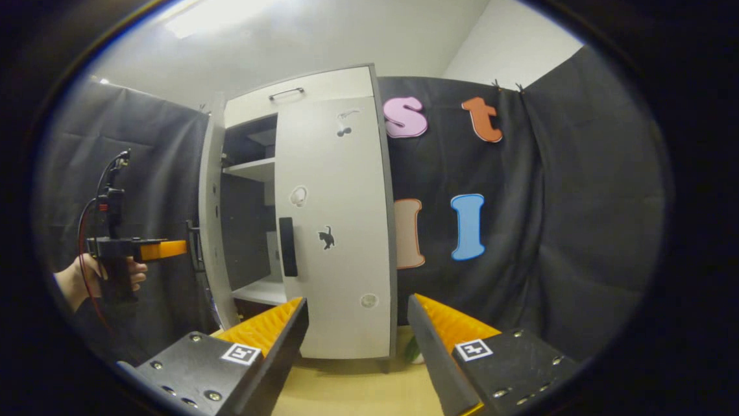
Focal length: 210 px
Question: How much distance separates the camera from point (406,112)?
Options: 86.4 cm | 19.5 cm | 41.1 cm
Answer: 86.4 cm

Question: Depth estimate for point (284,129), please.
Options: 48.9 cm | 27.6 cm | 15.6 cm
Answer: 48.9 cm

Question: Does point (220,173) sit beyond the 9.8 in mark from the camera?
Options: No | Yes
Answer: Yes

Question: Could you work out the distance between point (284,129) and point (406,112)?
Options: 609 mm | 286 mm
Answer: 609 mm

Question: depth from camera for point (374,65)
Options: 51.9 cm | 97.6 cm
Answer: 51.9 cm

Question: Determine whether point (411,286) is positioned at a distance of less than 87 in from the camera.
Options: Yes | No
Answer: Yes

